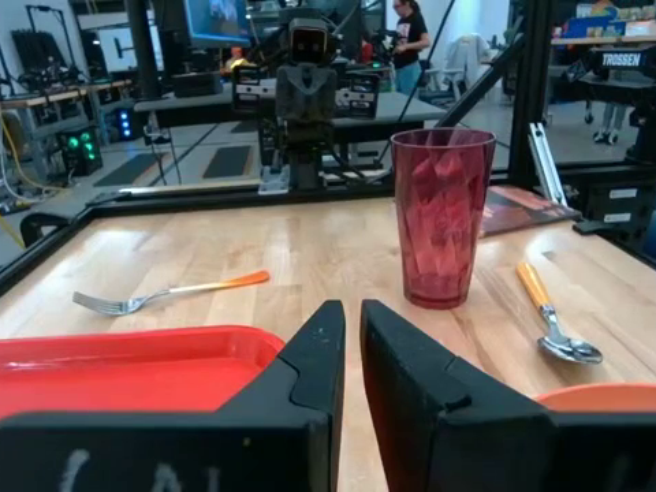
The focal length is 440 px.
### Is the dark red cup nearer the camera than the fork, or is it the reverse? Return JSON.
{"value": "dark red cup"}

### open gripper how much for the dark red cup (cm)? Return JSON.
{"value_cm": 7.3}

